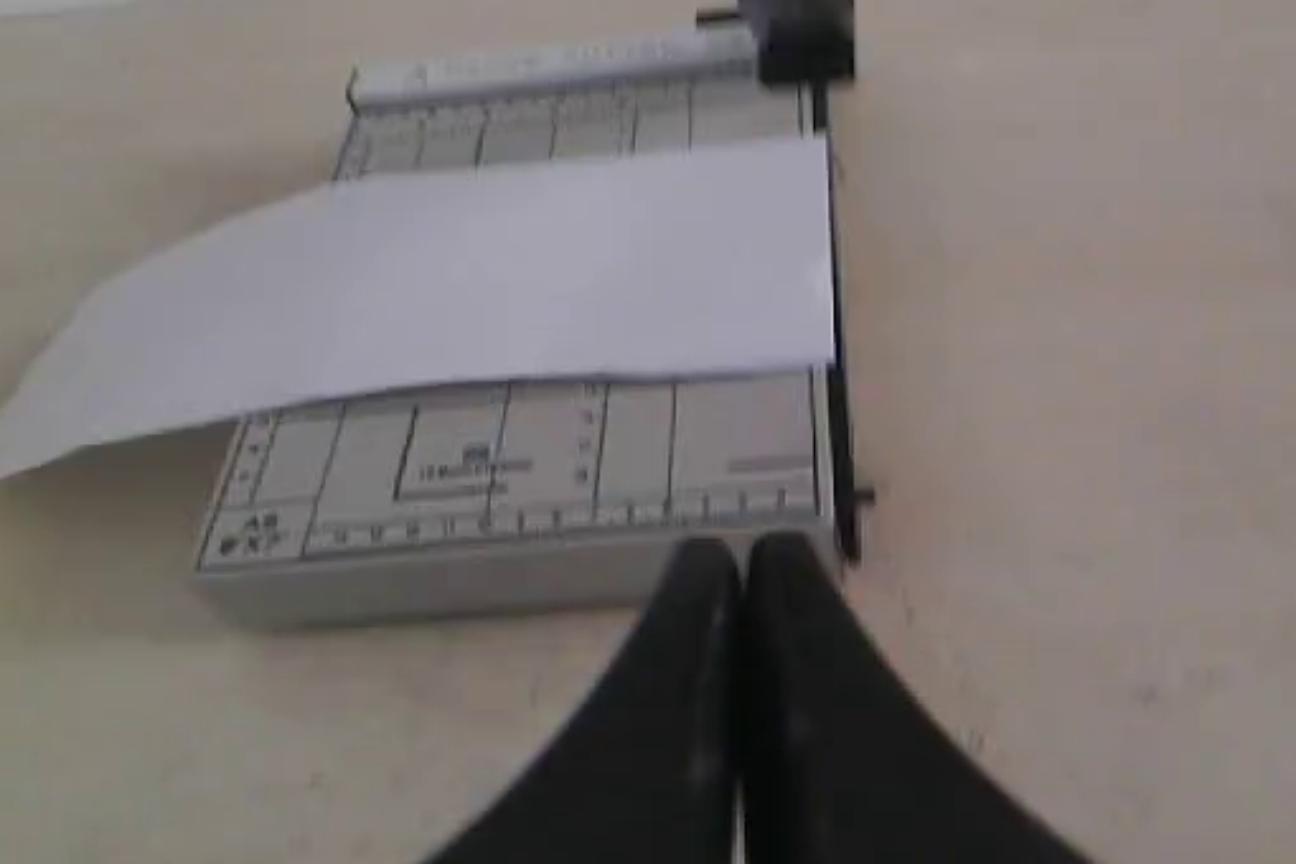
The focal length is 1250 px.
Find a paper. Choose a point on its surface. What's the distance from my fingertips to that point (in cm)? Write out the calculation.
Where the fingertips would meet: pixel (743, 625), depth ≈ 12.0 cm
Paper: pixel (664, 265), depth ≈ 39.7 cm
Ahead = object depth - fingertip depth = 39.7 - 12.0 = 27.7 cm
Right of the fingertips ≈ -2.6 cm
Down from the fingertips ≈ -4.0 cm
Total distance = √(ahead² + right² + down²) = √(27.7² + (-2.6)² + (-4.0)²) = 28.1 cm
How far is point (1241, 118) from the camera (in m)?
0.458
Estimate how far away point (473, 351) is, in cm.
38.4
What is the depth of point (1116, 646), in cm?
32.4
